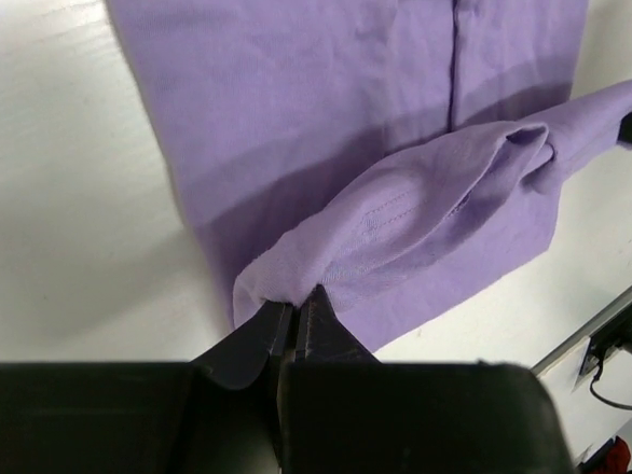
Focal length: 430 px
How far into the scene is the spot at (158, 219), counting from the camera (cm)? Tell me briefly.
Its depth is about 17.6 cm.

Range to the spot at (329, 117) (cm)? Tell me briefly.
19.6 cm, roughly.

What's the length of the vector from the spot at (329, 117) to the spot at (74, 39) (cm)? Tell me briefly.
Estimated: 10.3 cm.

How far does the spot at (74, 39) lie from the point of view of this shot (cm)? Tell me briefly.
13.5 cm from the camera.

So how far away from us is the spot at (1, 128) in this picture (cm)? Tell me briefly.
Roughly 13.5 cm from the viewpoint.

